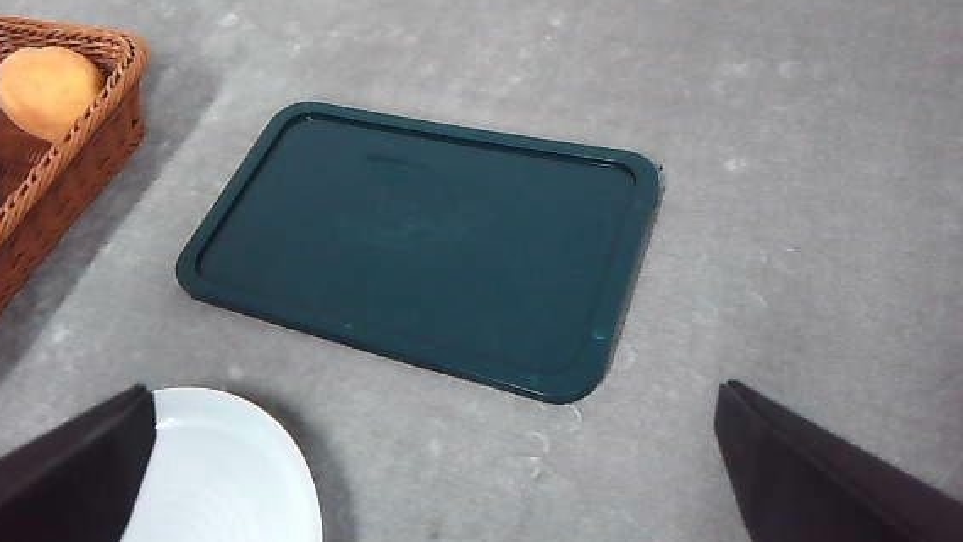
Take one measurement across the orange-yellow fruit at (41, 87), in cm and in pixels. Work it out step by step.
Real size ≈ 6.3 cm
Endpoints: (13, 122), (73, 50)
Size in the image = √((73 − 13)² + (122 − 50)²) = 94 px
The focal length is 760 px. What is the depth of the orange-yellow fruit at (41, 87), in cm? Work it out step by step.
Distance = focal length × real size / size in the image = 760 × 6.3 / 94 = 50.9 cm
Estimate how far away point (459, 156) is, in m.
0.478
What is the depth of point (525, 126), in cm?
48.8
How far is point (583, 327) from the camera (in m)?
0.390
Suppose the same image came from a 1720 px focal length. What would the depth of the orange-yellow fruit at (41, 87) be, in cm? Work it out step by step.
Distance = focal length × real size / size in the image = 1720 × 6.3 / 94 = 115.3 cm
